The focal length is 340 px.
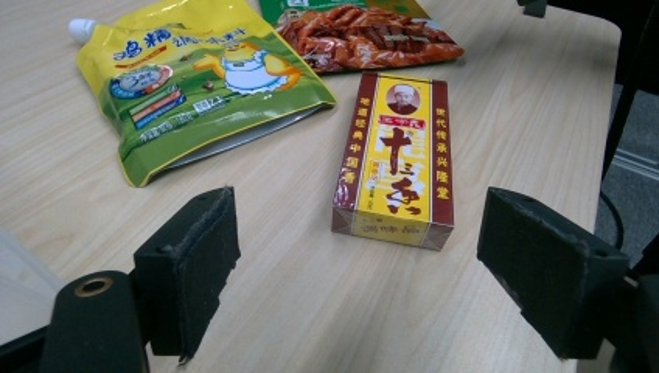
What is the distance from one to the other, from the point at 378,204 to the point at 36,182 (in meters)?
0.199

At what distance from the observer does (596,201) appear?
0.199 m

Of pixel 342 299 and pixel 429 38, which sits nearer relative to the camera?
pixel 342 299

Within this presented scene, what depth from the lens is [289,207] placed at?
0.624ft

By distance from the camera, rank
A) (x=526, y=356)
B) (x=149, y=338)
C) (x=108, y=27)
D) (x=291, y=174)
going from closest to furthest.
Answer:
(x=149, y=338)
(x=526, y=356)
(x=291, y=174)
(x=108, y=27)

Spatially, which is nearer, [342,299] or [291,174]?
[342,299]

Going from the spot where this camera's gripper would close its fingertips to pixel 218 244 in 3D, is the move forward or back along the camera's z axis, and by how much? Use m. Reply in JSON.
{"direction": "back", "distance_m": 0.031}

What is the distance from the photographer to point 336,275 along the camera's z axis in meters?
0.166

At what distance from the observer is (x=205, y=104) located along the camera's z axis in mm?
211

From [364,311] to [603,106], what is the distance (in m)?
0.249

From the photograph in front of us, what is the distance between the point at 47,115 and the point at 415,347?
10.90 inches

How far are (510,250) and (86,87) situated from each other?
0.985 ft

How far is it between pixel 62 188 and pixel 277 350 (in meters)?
0.158

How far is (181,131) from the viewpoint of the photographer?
0.657 ft

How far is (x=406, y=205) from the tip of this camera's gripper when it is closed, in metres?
0.057

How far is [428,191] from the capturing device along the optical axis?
0.553 feet

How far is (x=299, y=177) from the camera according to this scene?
0.204 meters

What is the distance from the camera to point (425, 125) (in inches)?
7.89

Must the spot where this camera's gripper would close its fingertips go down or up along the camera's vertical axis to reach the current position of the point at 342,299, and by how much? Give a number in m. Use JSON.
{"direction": "down", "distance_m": 0.045}

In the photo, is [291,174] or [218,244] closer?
[218,244]

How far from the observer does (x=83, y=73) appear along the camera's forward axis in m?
0.250

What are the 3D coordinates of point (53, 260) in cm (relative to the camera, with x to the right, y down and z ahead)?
(-13.7, 3.7, 16.6)

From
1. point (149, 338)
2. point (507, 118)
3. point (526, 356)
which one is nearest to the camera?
point (149, 338)

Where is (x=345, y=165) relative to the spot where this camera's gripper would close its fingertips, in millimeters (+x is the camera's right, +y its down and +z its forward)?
(-1, -19, 65)

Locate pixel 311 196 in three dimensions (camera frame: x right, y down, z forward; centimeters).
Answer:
(-1.0, 0.6, 19.5)

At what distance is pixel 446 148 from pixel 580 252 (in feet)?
0.423

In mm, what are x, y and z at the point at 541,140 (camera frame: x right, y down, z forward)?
(146, -32, 231)
